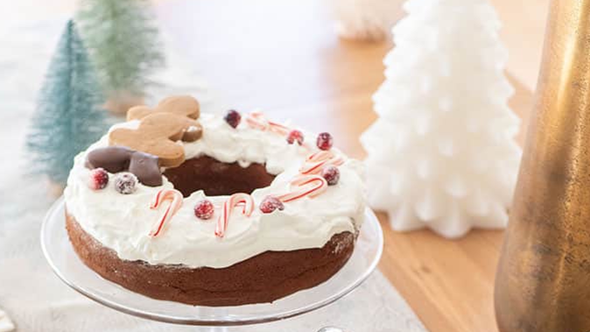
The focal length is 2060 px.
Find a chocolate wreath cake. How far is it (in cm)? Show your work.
Location: (214, 206)
Opposite edges: (65, 197), (362, 212)
Size in the image = √((362 − 65)² + (212 − 197)²) = 297 px
Actual size ≈ 24.7 cm
Depth = focal length × actual size / size in the image = 2060 × 24.7 / 297 = 171.3 cm
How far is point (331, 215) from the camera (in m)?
1.70
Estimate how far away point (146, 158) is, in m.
1.73
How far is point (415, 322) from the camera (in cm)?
194.5
